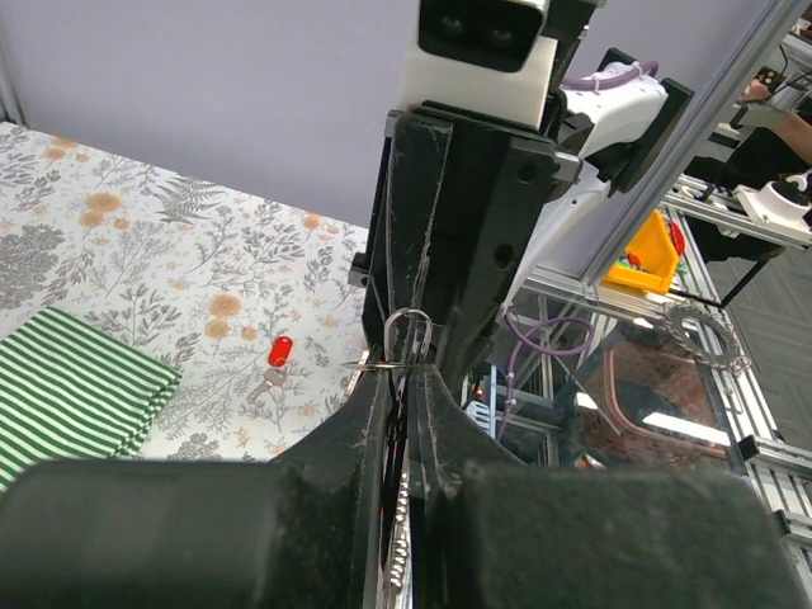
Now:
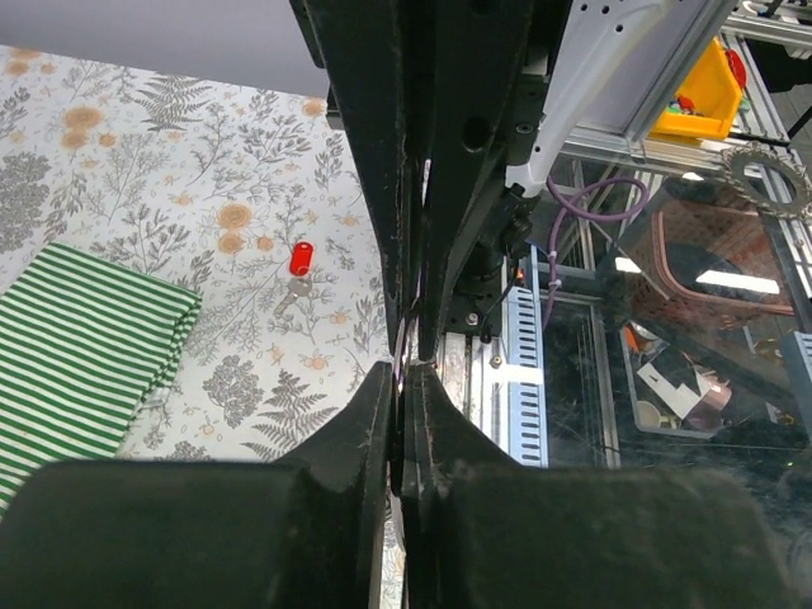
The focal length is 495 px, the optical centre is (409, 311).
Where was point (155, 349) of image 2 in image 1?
[127, 418]
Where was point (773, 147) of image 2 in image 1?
[707, 306]
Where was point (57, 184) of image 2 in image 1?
[67, 255]
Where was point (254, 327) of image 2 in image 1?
[226, 409]
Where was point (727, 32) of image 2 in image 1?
[670, 207]
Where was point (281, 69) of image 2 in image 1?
[288, 185]
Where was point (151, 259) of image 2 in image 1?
[140, 333]
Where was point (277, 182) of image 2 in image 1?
[269, 280]
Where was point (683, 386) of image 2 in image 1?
hidden
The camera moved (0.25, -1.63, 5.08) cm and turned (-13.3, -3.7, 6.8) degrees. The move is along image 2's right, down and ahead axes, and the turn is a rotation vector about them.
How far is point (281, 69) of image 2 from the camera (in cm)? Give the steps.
Match in image 1: (288, 185)
Lens distortion: small
Corrected for the turn = (288, 185) rotated by (13.3, 3.7, -6.8) degrees = (290, 71)
Parallax in x = 290 - 281 = 9 px, too small to triangulate
Depth: about 73.9 cm
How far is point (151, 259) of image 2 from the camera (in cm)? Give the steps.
Match in image 1: (140, 333)
Lens distortion: small
Corrected for the turn = (140, 333) rotated by (13.3, 3.7, -6.8) degrees = (175, 248)
Parallax in x = 175 - 151 = 24 px
Pixels from centre = 175 - 409 = -234 px
Depth = (focal length * move right - pixels from centre * move ahead) / parallax = (495 * 0.25 - (-234) * 5.08) / 24 = (123.75 - (-1188.72)) / 24 = 1312.47 / 24 = 54.7 cm
